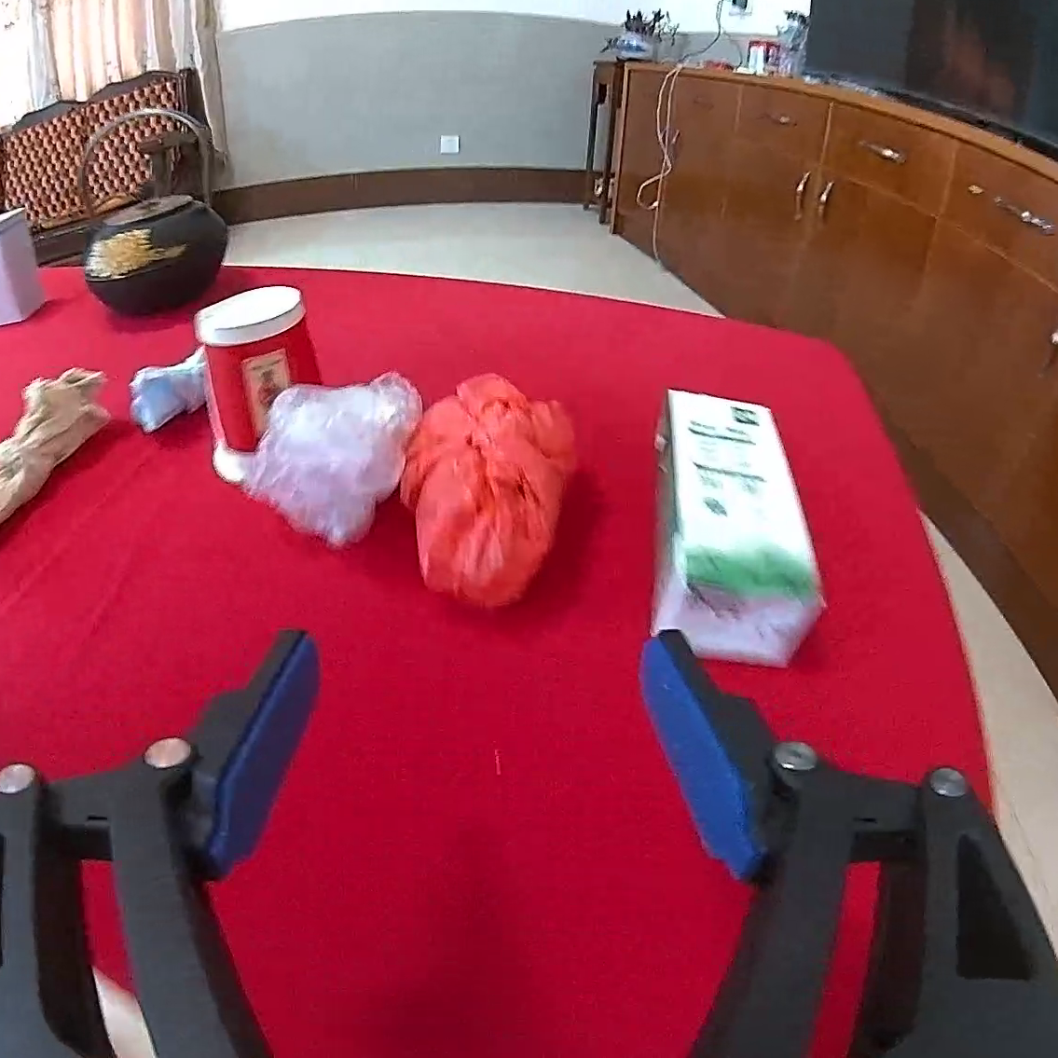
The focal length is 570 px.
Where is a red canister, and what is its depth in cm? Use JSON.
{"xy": [258, 377], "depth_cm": 24.3}
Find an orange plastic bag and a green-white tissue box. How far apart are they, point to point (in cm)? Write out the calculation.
Orange plastic bag: pixel (487, 489), depth ≈ 20.6 cm
Green-white tissue box: pixel (734, 517), depth ≈ 19.7 cm
Offset across the image ≈ 9.2 cm
Depth offset = 20.6 − 19.7 = 0.9 cm
Straight-line distance = √(offset across the image² + depth offset²) = √(9.2² + 0.9²) = 9.2 cm
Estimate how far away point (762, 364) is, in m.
0.378
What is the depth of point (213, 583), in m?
0.218
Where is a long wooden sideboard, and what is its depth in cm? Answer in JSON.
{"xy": [939, 238], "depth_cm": 74.3}
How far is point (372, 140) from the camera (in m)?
2.183
